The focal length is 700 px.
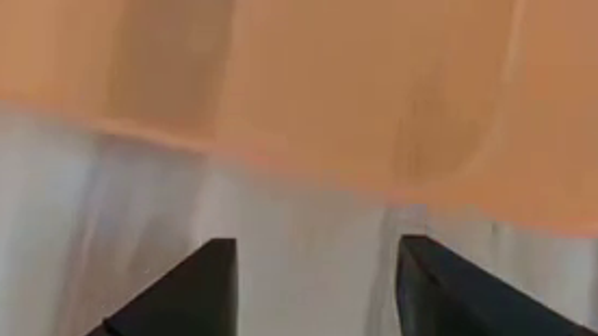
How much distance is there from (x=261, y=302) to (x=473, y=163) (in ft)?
0.197

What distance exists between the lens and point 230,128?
0.167 meters

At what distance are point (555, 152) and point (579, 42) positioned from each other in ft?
0.091

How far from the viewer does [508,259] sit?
169mm

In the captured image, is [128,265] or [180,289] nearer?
[180,289]

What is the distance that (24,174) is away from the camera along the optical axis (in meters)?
0.163

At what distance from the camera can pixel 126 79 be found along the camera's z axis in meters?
0.166

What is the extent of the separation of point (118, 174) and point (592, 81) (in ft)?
0.381

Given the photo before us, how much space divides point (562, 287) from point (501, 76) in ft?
0.170

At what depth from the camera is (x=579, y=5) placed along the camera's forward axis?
17.3 cm

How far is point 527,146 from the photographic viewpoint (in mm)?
171

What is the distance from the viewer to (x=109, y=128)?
0.165 metres

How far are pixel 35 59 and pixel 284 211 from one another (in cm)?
7.0

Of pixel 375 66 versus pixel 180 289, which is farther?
pixel 375 66

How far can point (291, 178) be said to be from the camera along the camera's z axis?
0.167 m

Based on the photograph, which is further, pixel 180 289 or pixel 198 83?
pixel 198 83

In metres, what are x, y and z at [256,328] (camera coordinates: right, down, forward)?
(-0.010, 0.037, 0.165)

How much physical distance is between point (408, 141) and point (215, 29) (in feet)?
0.175

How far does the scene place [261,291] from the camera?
0.542 feet

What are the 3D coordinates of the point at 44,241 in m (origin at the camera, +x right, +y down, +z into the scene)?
(-0.060, 0.017, 0.163)

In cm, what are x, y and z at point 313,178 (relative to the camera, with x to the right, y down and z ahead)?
(0.3, 0.2, 16.7)
